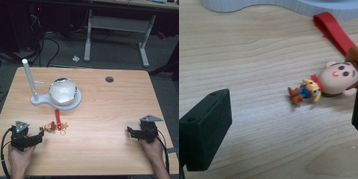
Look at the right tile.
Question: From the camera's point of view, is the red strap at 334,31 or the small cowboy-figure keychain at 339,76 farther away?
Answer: the red strap

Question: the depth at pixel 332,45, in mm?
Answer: approximately 271 millimeters

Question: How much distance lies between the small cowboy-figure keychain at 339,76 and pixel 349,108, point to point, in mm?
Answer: approximately 53 millimeters

